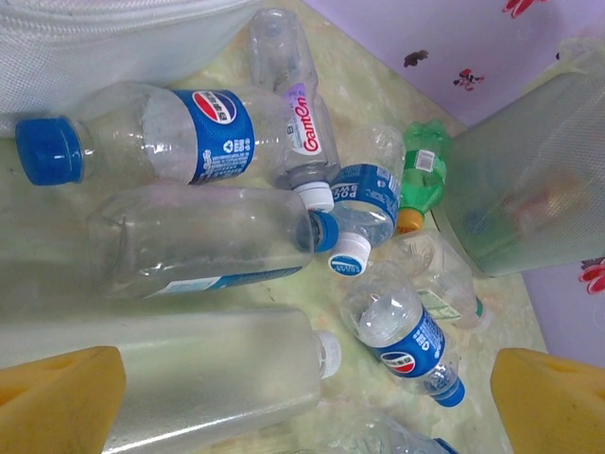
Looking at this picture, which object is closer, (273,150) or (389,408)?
(273,150)

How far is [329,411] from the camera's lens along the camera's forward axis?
26.6 cm

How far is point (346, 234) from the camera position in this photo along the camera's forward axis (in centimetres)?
28.6

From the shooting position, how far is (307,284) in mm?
295

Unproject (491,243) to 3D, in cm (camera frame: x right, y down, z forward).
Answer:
(23.8, 2.1, 46.7)

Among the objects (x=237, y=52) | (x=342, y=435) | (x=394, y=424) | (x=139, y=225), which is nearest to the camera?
(x=139, y=225)

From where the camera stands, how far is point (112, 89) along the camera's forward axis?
186mm

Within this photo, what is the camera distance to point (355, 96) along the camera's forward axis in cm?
46.9

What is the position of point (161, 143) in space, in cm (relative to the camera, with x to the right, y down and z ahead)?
(-7.2, -4.2, 18.7)

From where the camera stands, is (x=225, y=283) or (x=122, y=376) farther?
(x=225, y=283)

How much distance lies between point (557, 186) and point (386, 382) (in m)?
0.28

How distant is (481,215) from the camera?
0.46m

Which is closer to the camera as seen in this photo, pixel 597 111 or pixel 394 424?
pixel 394 424

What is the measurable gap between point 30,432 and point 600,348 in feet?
2.73

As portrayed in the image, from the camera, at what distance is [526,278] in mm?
722

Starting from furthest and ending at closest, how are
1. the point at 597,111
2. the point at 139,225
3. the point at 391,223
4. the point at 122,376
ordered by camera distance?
the point at 597,111, the point at 391,223, the point at 139,225, the point at 122,376

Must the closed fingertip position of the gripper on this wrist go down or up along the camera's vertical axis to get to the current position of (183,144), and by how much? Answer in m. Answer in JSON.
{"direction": "up", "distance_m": 0.073}

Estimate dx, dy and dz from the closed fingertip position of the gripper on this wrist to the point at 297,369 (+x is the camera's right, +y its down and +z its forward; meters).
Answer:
(-0.004, 0.044, 0.097)

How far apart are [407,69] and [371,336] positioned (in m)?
0.52

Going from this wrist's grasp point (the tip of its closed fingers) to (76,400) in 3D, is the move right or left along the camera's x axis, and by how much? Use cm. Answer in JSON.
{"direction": "left", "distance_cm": 4.8}

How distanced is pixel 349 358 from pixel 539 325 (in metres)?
0.60

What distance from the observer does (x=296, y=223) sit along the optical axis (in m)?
0.23

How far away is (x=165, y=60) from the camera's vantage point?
21.4 centimetres

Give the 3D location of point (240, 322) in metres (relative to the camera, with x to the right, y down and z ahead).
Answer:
(-0.030, 0.046, 0.180)

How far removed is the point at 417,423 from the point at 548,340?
0.52 m

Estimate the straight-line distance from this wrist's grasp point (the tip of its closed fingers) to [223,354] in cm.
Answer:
8.5

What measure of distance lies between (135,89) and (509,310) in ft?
1.99
